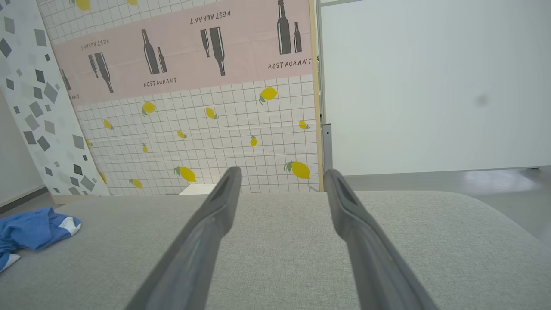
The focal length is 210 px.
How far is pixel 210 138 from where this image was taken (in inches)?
39.78

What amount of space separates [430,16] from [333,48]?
409 mm

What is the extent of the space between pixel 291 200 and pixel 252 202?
85 millimetres

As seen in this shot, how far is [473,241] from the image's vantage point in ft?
0.960

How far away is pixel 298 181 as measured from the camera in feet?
3.287

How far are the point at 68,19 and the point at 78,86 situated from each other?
0.306 m

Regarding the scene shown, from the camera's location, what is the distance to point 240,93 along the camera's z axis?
0.916 meters

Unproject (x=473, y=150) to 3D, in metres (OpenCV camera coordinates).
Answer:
(0.962, -0.015, 1.010)

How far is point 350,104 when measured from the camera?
103.3cm

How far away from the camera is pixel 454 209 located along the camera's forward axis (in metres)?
0.369

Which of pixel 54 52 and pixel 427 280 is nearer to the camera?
pixel 427 280

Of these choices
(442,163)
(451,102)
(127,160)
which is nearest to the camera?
(451,102)

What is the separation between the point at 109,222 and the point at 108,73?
86.8cm

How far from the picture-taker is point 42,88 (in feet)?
3.523

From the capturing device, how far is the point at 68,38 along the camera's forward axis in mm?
953

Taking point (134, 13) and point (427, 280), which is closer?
point (427, 280)

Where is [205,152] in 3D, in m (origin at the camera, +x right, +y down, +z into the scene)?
(-0.343, -0.003, 1.042)

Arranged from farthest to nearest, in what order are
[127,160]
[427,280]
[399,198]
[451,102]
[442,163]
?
[127,160], [442,163], [451,102], [399,198], [427,280]

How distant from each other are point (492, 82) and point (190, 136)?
139.4 cm

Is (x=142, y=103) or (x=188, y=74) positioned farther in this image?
(x=142, y=103)

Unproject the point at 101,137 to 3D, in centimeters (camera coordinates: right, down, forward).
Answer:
(-93.1, -8.6, 111.8)

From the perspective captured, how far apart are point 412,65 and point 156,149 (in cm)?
128.5

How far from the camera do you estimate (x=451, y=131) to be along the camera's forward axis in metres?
0.999
